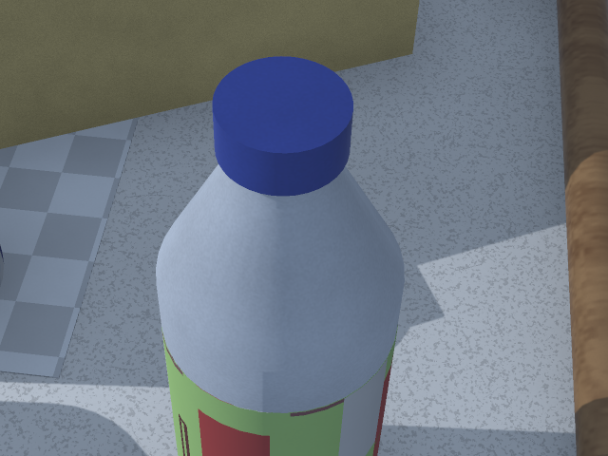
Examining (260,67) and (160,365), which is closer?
(260,67)

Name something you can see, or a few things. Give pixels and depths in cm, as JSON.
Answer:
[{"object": "bottle", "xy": [279, 278], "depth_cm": 24.2}]

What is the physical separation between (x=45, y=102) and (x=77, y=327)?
107 millimetres

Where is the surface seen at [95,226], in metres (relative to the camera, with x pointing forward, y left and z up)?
(0.445, 0.086, 0.001)

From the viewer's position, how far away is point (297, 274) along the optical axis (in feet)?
0.793

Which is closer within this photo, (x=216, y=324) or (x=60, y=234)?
(x=216, y=324)

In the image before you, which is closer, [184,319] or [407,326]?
[184,319]

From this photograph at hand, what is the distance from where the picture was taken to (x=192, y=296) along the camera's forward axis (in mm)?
253

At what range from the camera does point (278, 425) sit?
0.269m

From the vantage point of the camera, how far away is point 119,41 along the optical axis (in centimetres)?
45.3

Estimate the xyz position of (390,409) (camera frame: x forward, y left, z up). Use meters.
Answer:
(0.393, -0.032, -0.066)

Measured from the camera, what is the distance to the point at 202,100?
0.495 m

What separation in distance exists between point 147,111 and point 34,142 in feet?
0.170

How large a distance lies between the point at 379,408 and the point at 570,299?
14.3cm

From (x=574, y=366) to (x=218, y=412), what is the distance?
0.168 m

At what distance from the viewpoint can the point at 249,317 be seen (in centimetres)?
24.6

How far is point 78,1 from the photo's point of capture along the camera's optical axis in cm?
43.1

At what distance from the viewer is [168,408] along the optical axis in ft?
1.283
